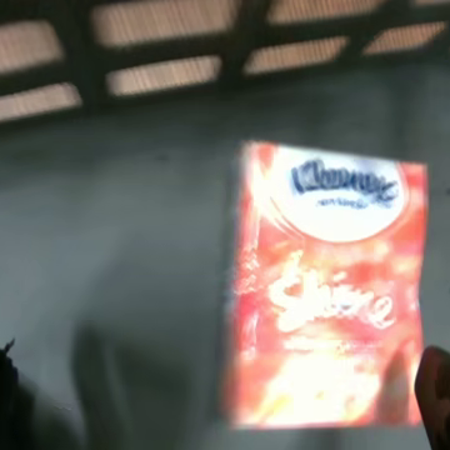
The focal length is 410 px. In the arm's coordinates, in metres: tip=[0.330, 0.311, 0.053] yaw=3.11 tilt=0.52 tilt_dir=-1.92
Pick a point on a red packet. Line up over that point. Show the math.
Red packet: at (326, 344)
Where the gripper would land: (191, 334)
Offset right in the picture: about 0.031 m
Offset up in the picture: about 0.004 m
Picture right, in the arm's axes = (cos(yaw), sin(yaw)) = (cos(3.11), sin(3.11)) = (-1.000, 0.032)
Picture up, in the arm's axes = (-sin(yaw), cos(yaw)) = (-0.032, -1.000)
Move = offset right * picture right + offset up * picture up = 0.031 * (-1.000, 0.032) + 0.004 * (-0.032, -1.000) = (-0.031, -0.003) m
New position = tip + move = (0.330, 0.311) + (-0.031, -0.003) = (0.299, 0.308) m
Distance to move = sqrt((-0.031)^2 + (-0.003)^2) = 0.031 m
Lined up already (within 0.02 m)? 0.031 >= 0.02, so no
